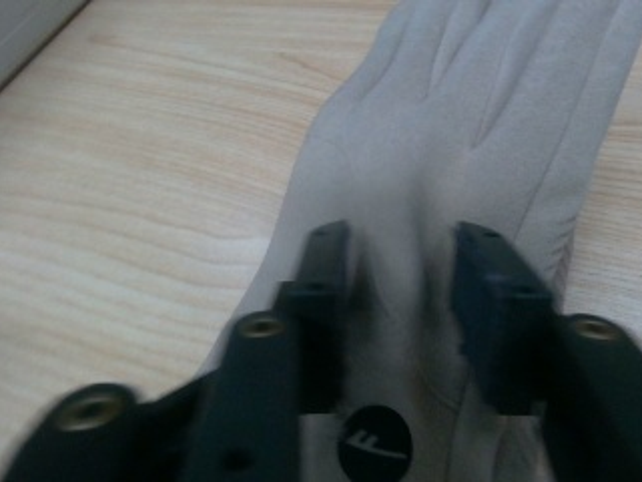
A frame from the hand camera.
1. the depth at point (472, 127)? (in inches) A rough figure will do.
It's about 4 inches away.
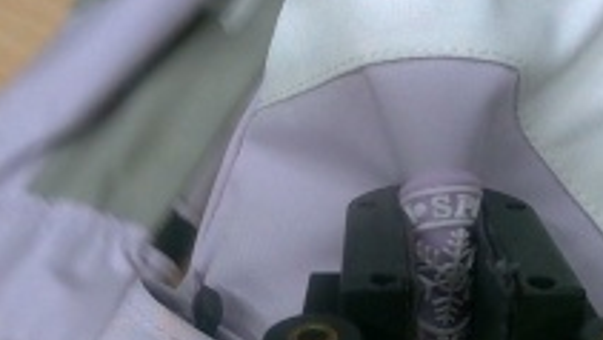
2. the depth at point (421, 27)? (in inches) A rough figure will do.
It's about 4 inches away.
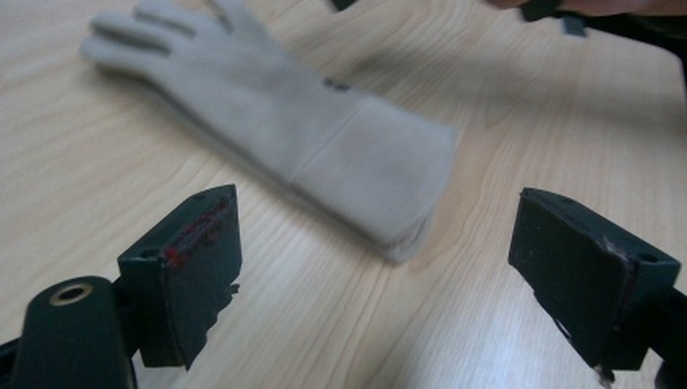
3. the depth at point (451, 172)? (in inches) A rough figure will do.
It's about 8 inches away.
